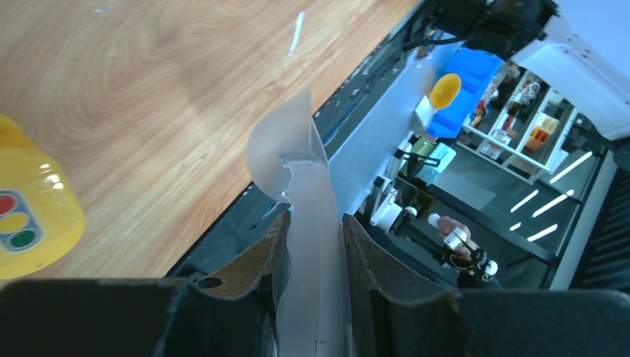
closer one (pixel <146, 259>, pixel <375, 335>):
Pixel <375, 335>
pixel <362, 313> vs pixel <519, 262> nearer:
Pixel <362, 313>
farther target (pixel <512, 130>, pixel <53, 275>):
Pixel <512, 130>
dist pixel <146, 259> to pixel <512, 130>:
4728 mm
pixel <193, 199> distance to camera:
255 mm
